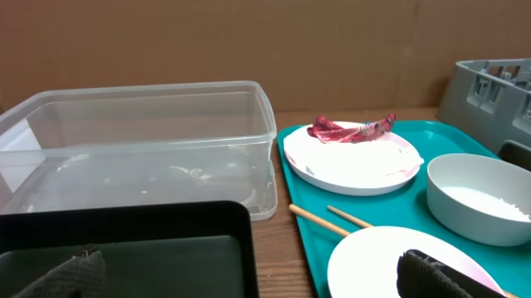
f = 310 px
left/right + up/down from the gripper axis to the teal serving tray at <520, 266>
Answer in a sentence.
To center the teal serving tray at <520, 266> on the tool axis, the gripper moves 25.1 centimeters to the right and 14.8 centimeters down.
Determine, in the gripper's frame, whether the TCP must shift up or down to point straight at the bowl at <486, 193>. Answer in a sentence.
In the gripper frame, the vertical direction toward the bowl at <486, 193> is down.
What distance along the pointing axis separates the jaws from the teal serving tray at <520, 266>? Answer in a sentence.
The approach depth from the fingertips to the teal serving tray at <520, 266> is about 13.9 centimeters.
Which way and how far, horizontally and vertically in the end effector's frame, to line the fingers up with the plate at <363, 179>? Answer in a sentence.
The sideways and vertical offset from the gripper's axis to the plate at <363, 179> is 14.5 centimeters to the right and 13.4 centimeters down.
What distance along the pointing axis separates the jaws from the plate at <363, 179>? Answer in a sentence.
The approach depth from the fingertips to the plate at <363, 179> is about 27.3 centimeters.
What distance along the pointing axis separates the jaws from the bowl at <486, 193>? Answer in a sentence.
The approach depth from the fingertips to the bowl at <486, 193> is about 23.7 centimeters.
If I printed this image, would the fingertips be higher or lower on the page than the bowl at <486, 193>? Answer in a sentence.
The fingertips are lower in the image.
